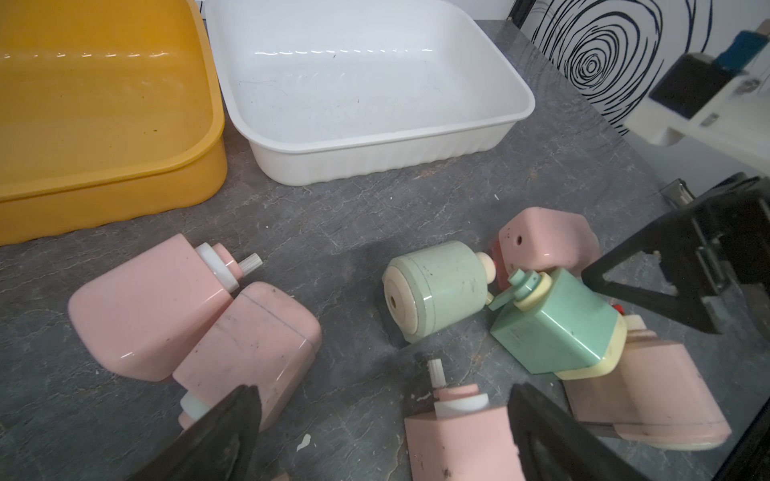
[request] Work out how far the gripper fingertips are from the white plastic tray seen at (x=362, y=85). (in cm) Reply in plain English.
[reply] I'd put it at 39.1 cm.
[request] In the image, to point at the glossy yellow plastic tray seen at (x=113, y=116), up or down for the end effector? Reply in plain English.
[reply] Go up.
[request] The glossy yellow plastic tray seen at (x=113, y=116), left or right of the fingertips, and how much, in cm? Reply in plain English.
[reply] 27.8 cm to the left, more or less.
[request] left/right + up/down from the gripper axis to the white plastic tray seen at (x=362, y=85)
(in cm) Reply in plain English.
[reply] Shift 2.9 cm to the left and 10.2 cm up.
